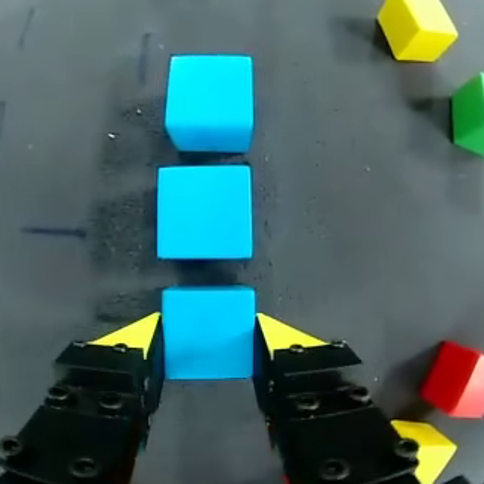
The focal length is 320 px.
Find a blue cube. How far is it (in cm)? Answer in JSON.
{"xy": [209, 86], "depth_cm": 10.7}
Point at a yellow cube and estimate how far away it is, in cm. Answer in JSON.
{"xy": [414, 20], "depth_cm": 10.9}
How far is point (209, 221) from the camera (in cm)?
10.0
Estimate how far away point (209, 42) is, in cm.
14.3
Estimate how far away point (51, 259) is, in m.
0.130
